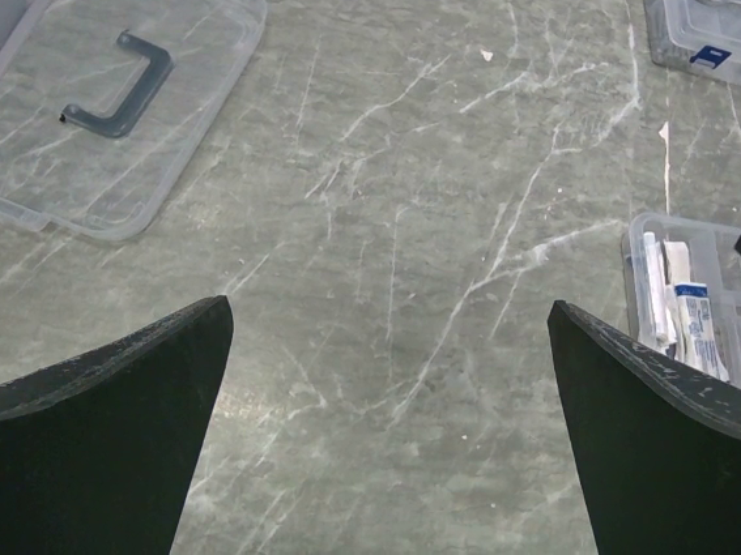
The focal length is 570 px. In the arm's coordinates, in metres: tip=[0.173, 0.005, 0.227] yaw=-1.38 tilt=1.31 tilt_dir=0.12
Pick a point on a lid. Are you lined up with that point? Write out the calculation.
Lid: at (126, 51)
Spot straight below the gripper: (302, 413)
Gap right in the image ≈ -0.148 m
Gap up in the image ≈ 0.241 m
Image right, in the arm's axes = (cos(yaw), sin(yaw)) = (cos(-1.38), sin(-1.38)) = (0.190, -0.982)
Image up, in the arm's axes = (-sin(yaw), cos(yaw)) = (0.982, 0.190)
Move = gap right × image right + gap up × image up = -0.148 × (0.190, -0.982) + 0.241 × (0.982, 0.190) = (0.209, 0.191) m
Goal = tip + move = (0.173, 0.005) + (0.209, 0.191) = (0.382, 0.196) m
Length of the move = √(0.209² + 0.191²) = 0.283 m
Lined up (within 0.02 m)? 0.283 ≥ 0.02, so no
